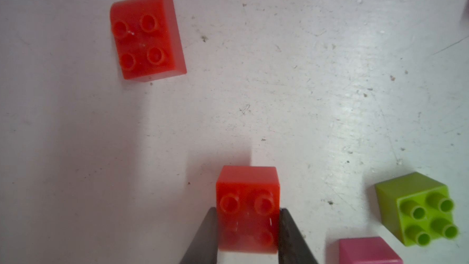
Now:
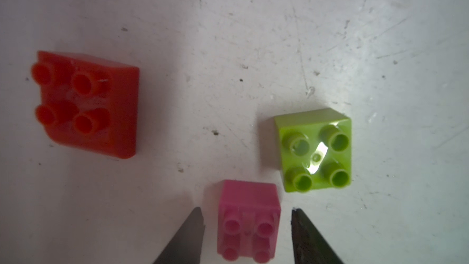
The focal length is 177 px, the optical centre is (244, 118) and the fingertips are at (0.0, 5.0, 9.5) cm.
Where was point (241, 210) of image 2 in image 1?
out of view
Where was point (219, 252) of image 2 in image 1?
out of view
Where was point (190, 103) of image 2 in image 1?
[310, 184]
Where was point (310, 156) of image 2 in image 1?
[425, 217]
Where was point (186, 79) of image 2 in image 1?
[307, 166]
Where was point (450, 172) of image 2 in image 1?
out of view
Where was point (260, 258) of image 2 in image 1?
out of view
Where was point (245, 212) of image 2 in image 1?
out of view
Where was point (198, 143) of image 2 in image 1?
[317, 212]
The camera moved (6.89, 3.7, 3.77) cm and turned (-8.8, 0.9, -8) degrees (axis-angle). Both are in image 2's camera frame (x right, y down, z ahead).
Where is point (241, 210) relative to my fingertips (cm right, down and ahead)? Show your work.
In image 1: out of view, so can't triangulate
Depth ~ 8.8 cm
Right of the camera ~ -0.2 cm
Down from the camera ~ 4.3 cm
From the fingertips = (right, down, depth) - fingertips = (-0.2, 4.3, 8.8) - (0.0, 5.0, 9.5) = (-0.2, -0.7, -0.7) cm
Is that point where the fingertips would close? maybe
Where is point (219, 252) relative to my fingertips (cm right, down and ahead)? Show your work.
In image 1: out of view, so can't triangulate
Depth ~ 9.3 cm
Right of the camera ~ -1.3 cm
Down from the camera ~ 6.6 cm
From the fingertips = (right, down, depth) - fingertips = (-1.3, 6.6, 9.3) - (0.0, 5.0, 9.5) = (-1.3, 1.6, -0.2) cm
Is that point where the fingertips would close? maybe
